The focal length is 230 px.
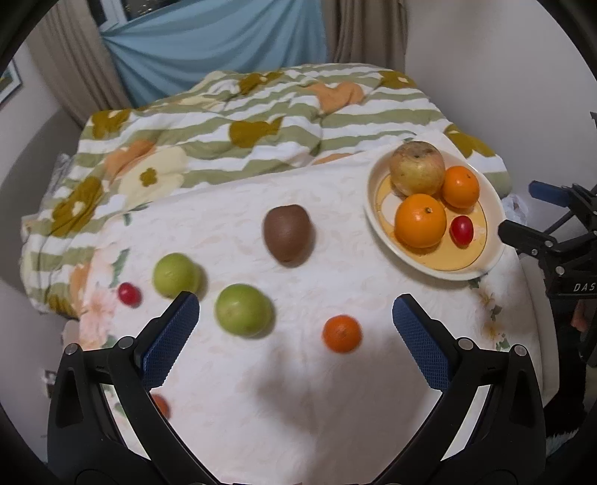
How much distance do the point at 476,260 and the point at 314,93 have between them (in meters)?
0.719

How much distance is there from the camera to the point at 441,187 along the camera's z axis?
0.236 m

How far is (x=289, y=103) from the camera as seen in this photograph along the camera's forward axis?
71.3cm

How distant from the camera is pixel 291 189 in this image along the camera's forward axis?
302 millimetres

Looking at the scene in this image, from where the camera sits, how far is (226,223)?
28.6 cm

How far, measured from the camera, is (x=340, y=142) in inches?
24.46

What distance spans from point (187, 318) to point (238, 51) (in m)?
1.478

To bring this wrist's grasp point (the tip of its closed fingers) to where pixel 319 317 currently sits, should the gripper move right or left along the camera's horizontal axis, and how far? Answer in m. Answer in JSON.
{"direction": "right", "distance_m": 0.022}

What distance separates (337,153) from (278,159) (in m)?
0.156

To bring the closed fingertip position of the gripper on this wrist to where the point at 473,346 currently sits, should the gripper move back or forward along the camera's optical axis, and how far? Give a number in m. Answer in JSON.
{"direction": "back", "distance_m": 0.073}

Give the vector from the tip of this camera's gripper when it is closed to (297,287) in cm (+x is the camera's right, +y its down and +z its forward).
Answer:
(0.0, 2.6, 10.2)

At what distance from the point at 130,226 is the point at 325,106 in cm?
67.1

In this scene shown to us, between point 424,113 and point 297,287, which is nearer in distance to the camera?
point 297,287

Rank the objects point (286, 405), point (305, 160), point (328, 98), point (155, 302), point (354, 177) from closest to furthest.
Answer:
1. point (286, 405)
2. point (155, 302)
3. point (354, 177)
4. point (305, 160)
5. point (328, 98)

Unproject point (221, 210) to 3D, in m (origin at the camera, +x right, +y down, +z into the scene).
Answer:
(-0.103, -0.023, 0.299)

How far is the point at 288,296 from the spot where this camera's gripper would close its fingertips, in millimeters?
105

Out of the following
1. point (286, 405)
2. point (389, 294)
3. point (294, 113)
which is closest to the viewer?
point (286, 405)

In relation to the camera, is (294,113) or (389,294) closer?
(389,294)

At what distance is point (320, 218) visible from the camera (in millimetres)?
273

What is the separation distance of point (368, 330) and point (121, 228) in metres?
0.400

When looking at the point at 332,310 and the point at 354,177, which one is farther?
the point at 354,177

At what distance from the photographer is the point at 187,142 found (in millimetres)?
664

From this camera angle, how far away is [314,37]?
1.036 metres

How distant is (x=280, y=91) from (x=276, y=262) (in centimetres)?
81.2

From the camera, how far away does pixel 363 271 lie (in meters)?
0.233

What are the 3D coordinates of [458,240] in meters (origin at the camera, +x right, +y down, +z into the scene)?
(0.184, 0.014, 0.215)

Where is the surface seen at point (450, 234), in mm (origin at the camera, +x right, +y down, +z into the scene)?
(184, 7, 233)
